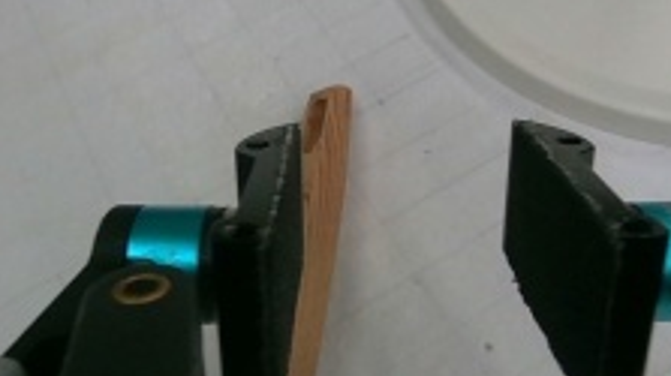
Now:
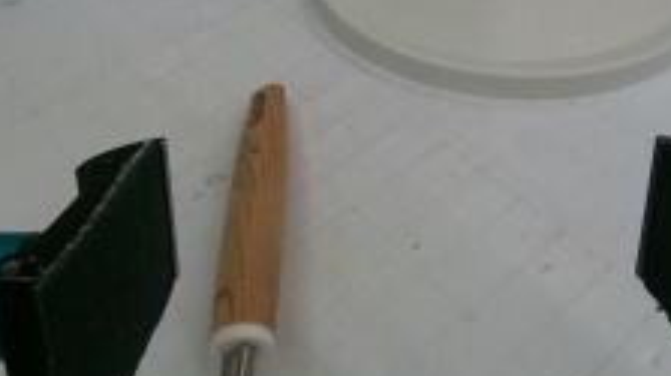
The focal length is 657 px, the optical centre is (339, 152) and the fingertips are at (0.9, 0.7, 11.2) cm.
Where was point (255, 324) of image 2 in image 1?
out of view
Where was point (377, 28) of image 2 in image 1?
[482, 14]
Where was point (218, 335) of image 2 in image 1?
out of view
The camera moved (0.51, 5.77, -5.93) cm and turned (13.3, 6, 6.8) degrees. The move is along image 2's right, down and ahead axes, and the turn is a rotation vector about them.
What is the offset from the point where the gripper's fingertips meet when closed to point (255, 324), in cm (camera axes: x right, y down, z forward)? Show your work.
In image 1: out of view, so can't triangulate
Depth: about 18.5 cm
Right of the camera = (x - centre x) * depth / focal length = (255 - 339) * 18.5 / 657 = -2.4 cm
Down from the camera = (y - centre y) * depth / focal length = (324 - 152) * 18.5 / 657 = 4.8 cm
From the fingertips = (right, down, depth) - fingertips = (-2.4, 4.8, 18.5) - (0.9, 0.7, 11.2) = (-3.3, 4.1, 7.3) cm
If I closed now, would that point be between the fingertips? no
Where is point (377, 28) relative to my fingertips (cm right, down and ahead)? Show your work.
In image 1: (482, 14)
Lens distortion: small
Without the rotation = (482, 14) rotated by (-13.3, -6, -6.8) degrees = (401, 158)
Parallax in y = 158 - 28 = 130 px
Pixels from centre = 158 - 152 = 6 px
Depth = (focal length * move down - pixels from centre * move ahead) / parallax = (657 * 5.77 - 6 * (-5.93)) / 130 = (3790.89 - (-35.58)) / 130 = 3826.47 / 130 = 29.4 cm
Right of the camera = (x - centre x) * depth / focal length = (377 - 339) * 29.4 / 657 = 1.7 cm
Down from the camera = (y - centre y) * depth / focal length = (28 - 152) * 29.4 / 657 = -5.5 cm
From the fingertips = (right, down, depth) - fingertips = (1.7, -5.5, 29.4) - (0.9, 0.7, 11.2) = (0.8, -6.2, 18.2) cm
If I closed now, would that point be between the fingertips? no
